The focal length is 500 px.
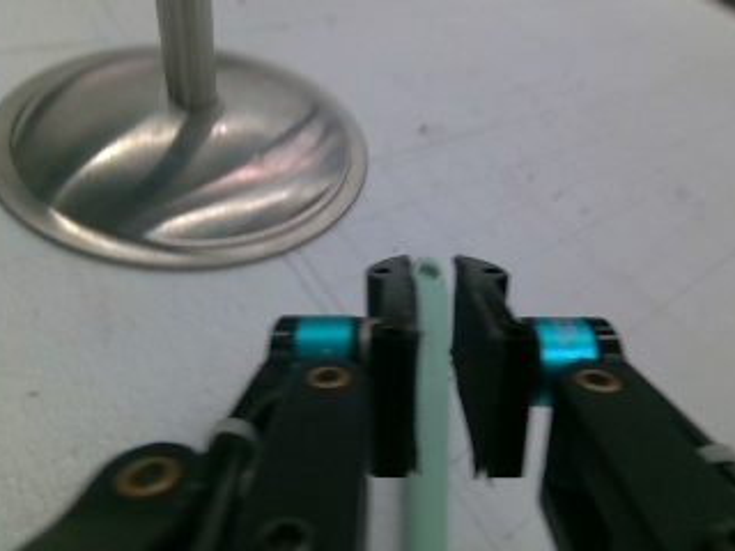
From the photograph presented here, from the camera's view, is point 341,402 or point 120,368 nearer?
point 341,402

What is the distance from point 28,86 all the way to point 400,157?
0.163 metres

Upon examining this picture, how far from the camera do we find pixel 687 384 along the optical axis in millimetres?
180

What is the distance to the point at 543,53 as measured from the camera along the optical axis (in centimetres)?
34.8

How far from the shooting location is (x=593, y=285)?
20.5cm

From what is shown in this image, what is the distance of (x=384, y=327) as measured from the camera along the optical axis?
0.076m

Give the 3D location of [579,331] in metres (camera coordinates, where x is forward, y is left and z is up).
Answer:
(0.078, -0.034, -0.009)

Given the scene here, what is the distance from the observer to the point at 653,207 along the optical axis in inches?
9.86

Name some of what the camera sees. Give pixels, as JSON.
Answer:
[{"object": "stick", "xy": [428, 379]}]

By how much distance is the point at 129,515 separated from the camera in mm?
50

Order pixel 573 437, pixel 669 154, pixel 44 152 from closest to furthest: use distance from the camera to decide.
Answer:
1. pixel 573 437
2. pixel 44 152
3. pixel 669 154

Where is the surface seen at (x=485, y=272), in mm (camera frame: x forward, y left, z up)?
(96, -23, 1)

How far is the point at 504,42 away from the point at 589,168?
138 millimetres

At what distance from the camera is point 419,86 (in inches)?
11.21

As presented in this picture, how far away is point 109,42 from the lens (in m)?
0.255

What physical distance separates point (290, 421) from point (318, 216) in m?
0.145

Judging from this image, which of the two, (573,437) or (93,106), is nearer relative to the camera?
(573,437)

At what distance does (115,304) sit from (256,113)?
104 millimetres
